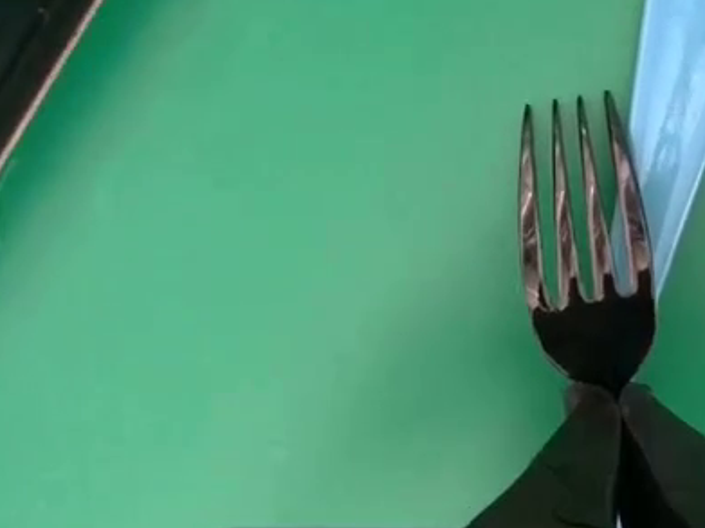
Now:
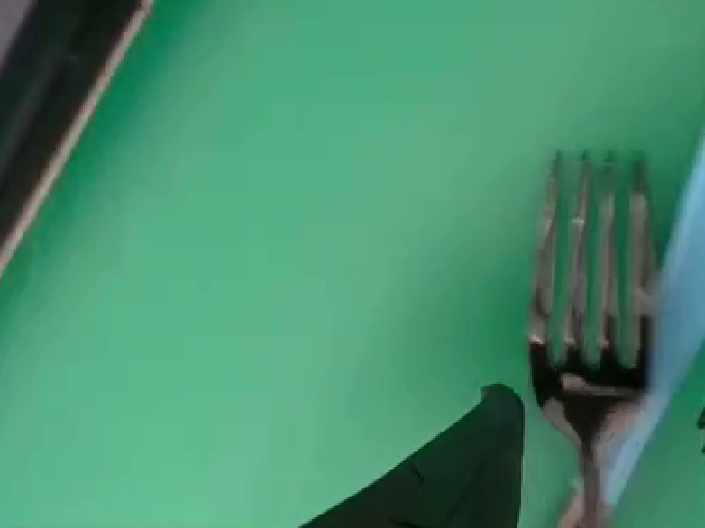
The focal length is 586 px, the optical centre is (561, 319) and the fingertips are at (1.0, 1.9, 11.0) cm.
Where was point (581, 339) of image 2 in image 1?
[579, 280]
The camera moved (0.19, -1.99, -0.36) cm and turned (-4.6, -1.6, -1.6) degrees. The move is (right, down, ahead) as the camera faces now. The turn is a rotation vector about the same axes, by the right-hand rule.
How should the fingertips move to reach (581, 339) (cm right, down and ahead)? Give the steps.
Match in image 1: (579, 280)
Lens distortion: small
With the camera's turn undone = (579, 280) rotated by (4.6, 1.6, 1.6) degrees = (597, 233)
Parallax in y = 233 - 339 = -106 px
Pixels from centre = 233 - 319 = -86 px
Depth = (focal length × move down - pixels from centre × move ahead) / parallax = (586 × (-1.99) - (-86) × (-0.36)) / (-106) = (-1166.14 - 30.96) / (-106) = -1197.1 / (-106) = 11.3 cm
Right of the camera = (x - centre x) × depth / focal length = (581 - 561) × 11.3 / 586 = 0.4 cm
Down from the camera = (y - centre y) × depth / focal length = (339 - 319) × 11.3 / 586 = 0.4 cm
Offset = (right, down, depth) - fingertips = (0.4, 0.4, 11.3) - (1.0, 1.9, 11.0) = (-0.6, -1.5, 0.3) cm
Between the fingers? maybe
